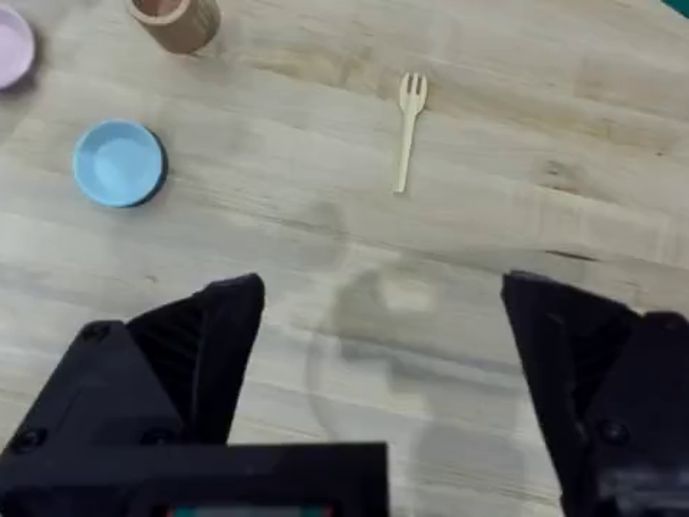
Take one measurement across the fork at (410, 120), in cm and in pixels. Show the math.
Actual size ≈ 11.5 cm
Edges: (403, 193), (415, 72)
Size in the image = √((415 - 403)² + (193 - 72)²) = 122 px
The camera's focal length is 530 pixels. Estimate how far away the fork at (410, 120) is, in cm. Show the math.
Distance from the camera = focal length · actual size / size in the image = 530 · 11.5 / 122 = 50.0 cm
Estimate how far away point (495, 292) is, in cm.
49.0
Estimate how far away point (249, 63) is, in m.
0.489
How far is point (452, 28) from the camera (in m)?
0.497
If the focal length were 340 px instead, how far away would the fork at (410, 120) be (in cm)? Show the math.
Distance from the camera = focal length · actual size / size in the image = 340 · 11.5 / 122 = 32.0 cm
